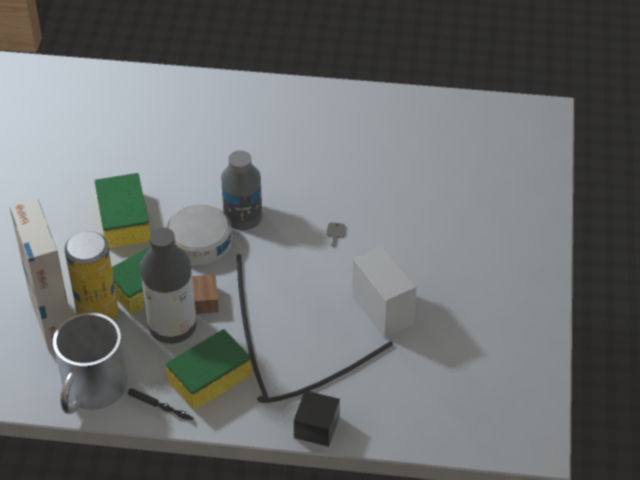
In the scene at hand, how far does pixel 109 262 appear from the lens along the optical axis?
181.4cm

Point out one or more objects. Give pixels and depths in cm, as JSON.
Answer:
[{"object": "bottle", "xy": [168, 289], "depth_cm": 178.7}]

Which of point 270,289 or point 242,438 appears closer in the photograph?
point 242,438

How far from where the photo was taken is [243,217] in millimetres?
1975

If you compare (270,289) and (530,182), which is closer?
(270,289)

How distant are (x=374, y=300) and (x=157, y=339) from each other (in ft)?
0.91

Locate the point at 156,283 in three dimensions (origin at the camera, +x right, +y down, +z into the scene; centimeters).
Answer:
(-19.6, 5.2, 178.0)

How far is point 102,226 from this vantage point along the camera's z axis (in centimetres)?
194.5

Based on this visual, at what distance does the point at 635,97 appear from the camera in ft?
10.28

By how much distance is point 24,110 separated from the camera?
2.15 metres

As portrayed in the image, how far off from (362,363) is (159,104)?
554mm

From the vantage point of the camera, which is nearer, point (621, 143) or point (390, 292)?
point (390, 292)

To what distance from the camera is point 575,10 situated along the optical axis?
3.32 metres

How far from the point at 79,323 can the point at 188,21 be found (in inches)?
63.70

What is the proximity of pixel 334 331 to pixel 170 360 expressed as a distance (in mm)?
217

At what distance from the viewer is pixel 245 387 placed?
1820 mm

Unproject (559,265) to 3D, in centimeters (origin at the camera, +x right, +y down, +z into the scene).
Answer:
(31.5, 3.4, 195.3)

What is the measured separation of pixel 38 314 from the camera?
6.026 ft
